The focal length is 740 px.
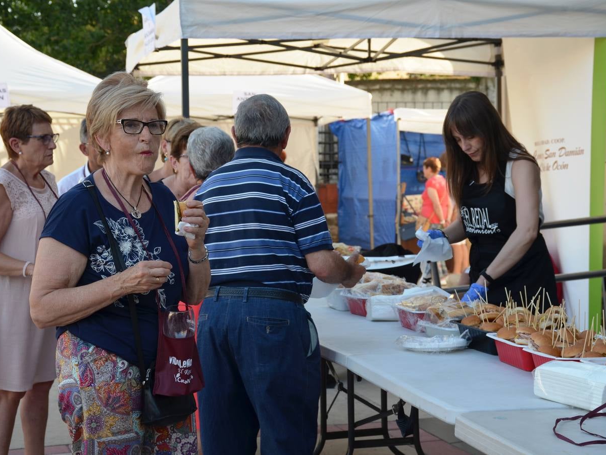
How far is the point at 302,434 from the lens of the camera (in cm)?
274

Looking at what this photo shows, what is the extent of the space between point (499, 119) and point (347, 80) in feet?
48.7

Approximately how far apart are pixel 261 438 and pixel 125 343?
0.91 m

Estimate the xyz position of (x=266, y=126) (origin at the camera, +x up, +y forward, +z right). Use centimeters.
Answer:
(38, 279, -14)

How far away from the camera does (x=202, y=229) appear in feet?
6.95

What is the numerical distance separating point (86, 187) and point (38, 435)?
1912mm

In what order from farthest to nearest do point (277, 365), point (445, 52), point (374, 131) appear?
point (374, 131)
point (445, 52)
point (277, 365)

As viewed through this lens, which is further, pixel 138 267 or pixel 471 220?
pixel 471 220

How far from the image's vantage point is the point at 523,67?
18.5ft

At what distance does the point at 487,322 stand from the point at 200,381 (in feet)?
3.88

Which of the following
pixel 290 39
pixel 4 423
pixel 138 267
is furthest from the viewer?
pixel 290 39

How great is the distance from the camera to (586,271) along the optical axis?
4914 mm

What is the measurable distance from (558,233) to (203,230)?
3683 millimetres

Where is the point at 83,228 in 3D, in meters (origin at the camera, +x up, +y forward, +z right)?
(0.00, 2.01, -0.60)

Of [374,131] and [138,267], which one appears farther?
[374,131]

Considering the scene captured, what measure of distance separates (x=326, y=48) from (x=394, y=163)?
6495 mm

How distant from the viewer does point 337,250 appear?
15.3 ft

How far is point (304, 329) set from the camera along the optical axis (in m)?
2.76

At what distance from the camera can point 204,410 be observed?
2.84 meters

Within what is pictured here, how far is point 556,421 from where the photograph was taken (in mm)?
1842

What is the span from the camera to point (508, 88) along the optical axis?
5.87m

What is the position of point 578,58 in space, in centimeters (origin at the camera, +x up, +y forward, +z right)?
(112, 497, 183)

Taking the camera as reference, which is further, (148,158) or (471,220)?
(471,220)
